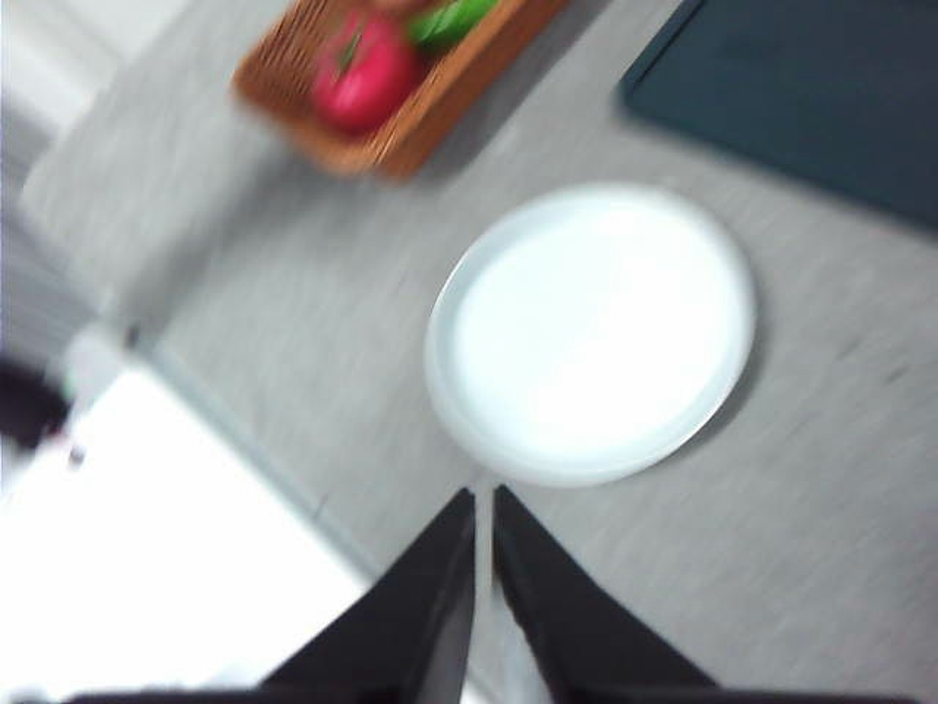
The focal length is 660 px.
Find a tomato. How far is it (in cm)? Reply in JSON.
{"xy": [370, 69], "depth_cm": 48.5}
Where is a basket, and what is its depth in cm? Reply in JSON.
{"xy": [271, 77], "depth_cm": 54.7}
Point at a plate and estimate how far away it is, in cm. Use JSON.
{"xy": [591, 329], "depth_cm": 39.2}
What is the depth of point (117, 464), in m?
0.487
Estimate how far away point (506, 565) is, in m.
0.095
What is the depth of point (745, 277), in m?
0.373
